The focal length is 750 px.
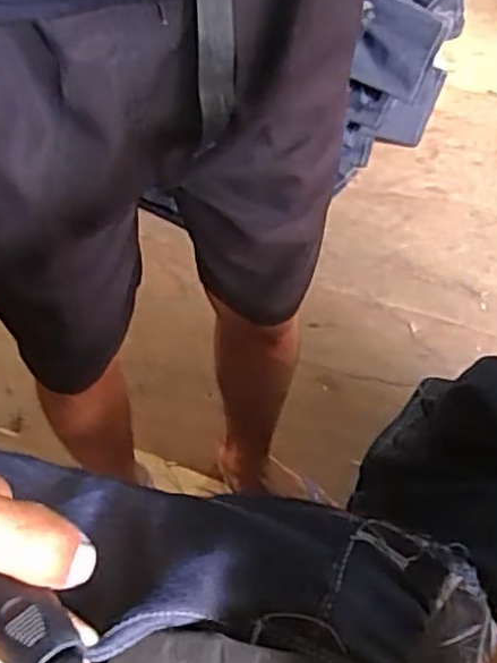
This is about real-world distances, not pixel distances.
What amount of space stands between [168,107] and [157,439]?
2.925ft

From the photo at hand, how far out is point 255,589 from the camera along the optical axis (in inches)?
10.33

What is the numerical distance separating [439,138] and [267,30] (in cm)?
127.2

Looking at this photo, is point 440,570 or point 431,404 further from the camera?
point 431,404

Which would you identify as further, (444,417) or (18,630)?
(444,417)

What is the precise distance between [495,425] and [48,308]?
44.8cm

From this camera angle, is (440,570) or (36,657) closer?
(36,657)

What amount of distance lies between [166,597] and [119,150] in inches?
15.02

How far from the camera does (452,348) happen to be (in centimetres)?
142.7

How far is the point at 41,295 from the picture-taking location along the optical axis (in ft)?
2.142

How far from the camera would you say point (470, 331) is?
1.440 metres

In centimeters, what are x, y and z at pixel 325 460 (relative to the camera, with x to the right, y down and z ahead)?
(13.7, 23.1, 131.5)

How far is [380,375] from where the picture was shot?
54.74 inches

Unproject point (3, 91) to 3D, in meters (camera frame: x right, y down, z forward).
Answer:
(-0.161, -0.156, 0.510)

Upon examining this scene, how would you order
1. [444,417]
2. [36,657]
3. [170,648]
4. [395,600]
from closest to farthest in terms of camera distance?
[36,657] → [170,648] → [395,600] → [444,417]

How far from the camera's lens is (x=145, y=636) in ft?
0.804

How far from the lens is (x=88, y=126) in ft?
1.755

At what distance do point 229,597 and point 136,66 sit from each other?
369mm

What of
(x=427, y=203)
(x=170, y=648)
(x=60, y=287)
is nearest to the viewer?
(x=170, y=648)

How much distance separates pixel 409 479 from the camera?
83.3 cm

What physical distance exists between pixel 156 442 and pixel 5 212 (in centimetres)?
83.0

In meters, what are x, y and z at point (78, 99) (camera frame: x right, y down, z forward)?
(-0.112, -0.152, 0.513)

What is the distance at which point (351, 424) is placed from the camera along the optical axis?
1.350 metres
